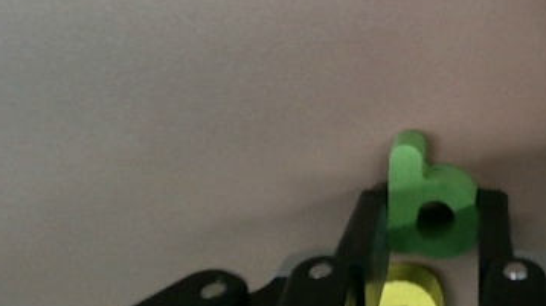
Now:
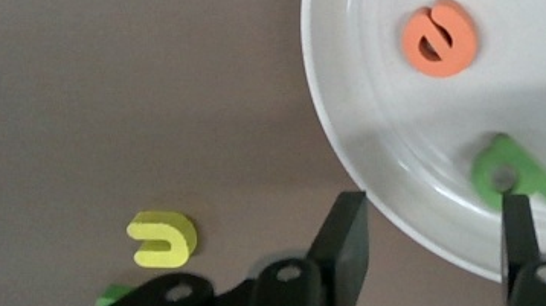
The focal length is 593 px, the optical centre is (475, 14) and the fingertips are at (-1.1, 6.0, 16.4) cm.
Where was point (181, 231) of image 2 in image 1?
[426, 291]
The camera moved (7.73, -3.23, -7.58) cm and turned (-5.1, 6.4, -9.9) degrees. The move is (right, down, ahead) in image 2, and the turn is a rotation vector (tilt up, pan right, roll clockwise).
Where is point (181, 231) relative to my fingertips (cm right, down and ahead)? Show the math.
In image 1: (426, 291)
Lens distortion: small
Without the rotation = (426, 291) rotated by (5.1, -6.4, 9.9) degrees = (320, 216)
Shift in x = 320 - 181 = 139 px
Pixels from centre = 320 - 475 = -155 px
Depth = (focal length · move right - pixels from centre · move ahead) / shift = (593 · 7.73 - (-155) · (-7.58)) / 139 = (4583.89 - 1174.9) / 139 = 3408.99 / 139 = 24.5 cm
Right of the camera ≈ -12.3 cm
Down from the camera ≈ 9.1 cm
From the fingertips = (right, down, depth) - fingertips = (-12.3, 9.1, 24.5) - (-1.1, 6.0, 16.4) = (-11.2, 3.1, 8.1) cm
Between the fingers? no
